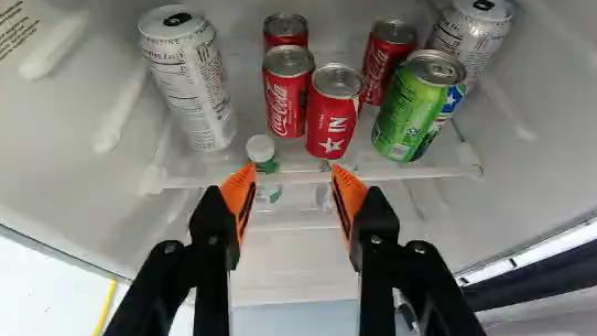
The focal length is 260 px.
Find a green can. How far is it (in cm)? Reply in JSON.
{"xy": [416, 95], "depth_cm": 24.0}
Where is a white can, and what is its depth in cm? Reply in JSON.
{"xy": [178, 40], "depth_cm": 21.1}
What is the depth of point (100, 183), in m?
0.231
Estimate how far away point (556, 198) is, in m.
0.226
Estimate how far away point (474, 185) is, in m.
0.325
